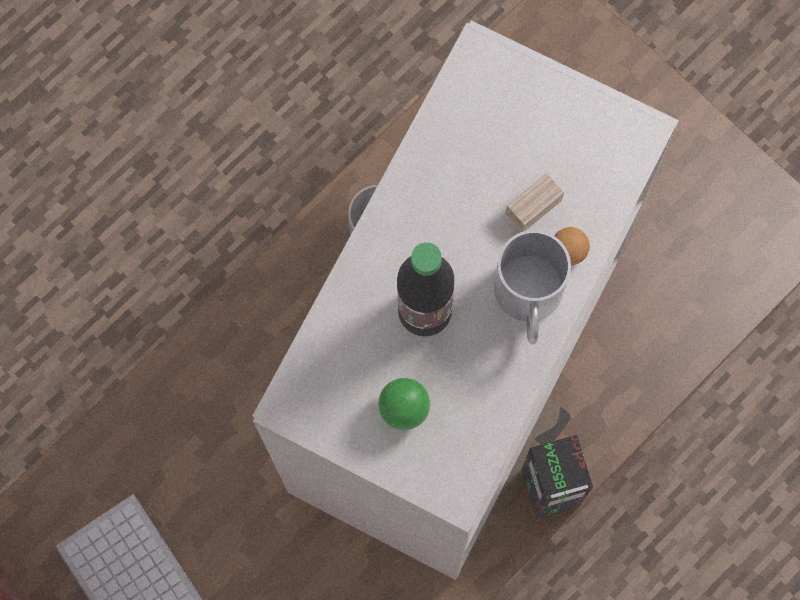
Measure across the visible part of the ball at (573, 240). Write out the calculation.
Physical size ≈ 3.9 cm
Edge pixels: (566, 228), (584, 258)
Size in the image = √((584 − 566)² + (258 − 228)²) = 35 px
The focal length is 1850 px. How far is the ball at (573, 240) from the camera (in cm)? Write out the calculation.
Depth = focal length × physical size / size in the image = 1850 × 3.9 / 35 = 206.1 cm
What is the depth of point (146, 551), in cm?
257.2
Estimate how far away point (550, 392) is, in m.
2.626
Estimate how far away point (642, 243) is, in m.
2.686
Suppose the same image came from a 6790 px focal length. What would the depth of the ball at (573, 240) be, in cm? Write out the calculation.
Depth = focal length × physical size / size in the image = 6790 × 3.9 / 35 = 756.6 cm
